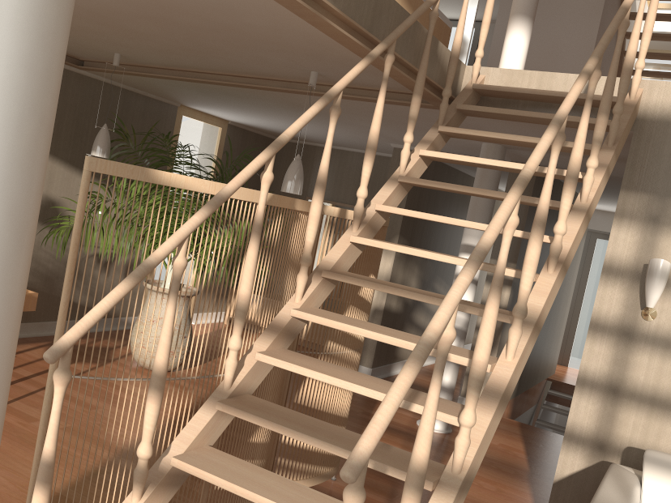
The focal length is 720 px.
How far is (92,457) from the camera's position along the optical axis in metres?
3.98

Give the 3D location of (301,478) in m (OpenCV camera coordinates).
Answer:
(-0.18, 1.24, 3.90)

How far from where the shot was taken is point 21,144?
6.58 ft

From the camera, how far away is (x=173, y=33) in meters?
4.31

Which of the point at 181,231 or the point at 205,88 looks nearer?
the point at 181,231

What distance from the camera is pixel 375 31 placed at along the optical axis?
3.47 metres

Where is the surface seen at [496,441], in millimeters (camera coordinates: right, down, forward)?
(1344, 1587, 6043)

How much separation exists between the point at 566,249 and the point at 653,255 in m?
1.27

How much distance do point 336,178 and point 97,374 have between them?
13.7 ft

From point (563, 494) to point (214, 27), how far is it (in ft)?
11.0

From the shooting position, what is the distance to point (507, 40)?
230 inches

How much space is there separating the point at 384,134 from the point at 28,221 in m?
4.91

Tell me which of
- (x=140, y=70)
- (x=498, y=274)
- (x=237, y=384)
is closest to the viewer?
(x=498, y=274)

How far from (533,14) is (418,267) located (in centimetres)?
303

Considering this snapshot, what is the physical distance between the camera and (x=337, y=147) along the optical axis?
8.78 m

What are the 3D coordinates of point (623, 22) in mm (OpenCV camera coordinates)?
(1309, -1043, 3335)

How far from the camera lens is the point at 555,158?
264 centimetres

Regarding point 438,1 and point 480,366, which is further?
point 438,1

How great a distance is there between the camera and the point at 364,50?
347cm

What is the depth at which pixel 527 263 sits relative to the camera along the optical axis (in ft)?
8.69

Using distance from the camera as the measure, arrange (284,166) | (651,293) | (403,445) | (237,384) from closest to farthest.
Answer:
(237,384), (651,293), (403,445), (284,166)

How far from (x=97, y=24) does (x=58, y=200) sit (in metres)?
2.30
